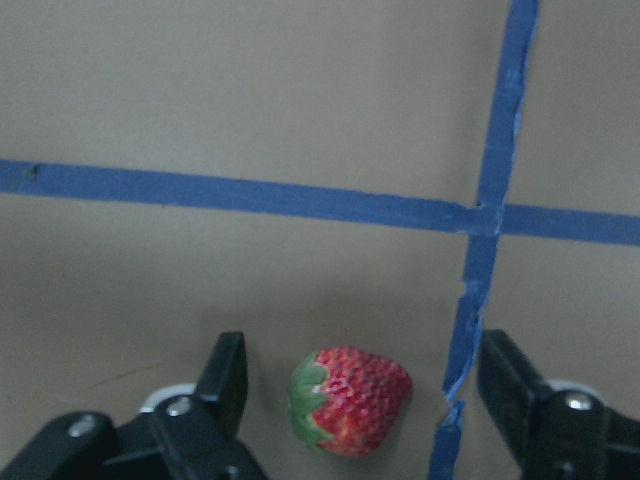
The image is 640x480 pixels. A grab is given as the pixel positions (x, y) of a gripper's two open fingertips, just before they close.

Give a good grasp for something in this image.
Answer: [[334, 460], [361, 314]]

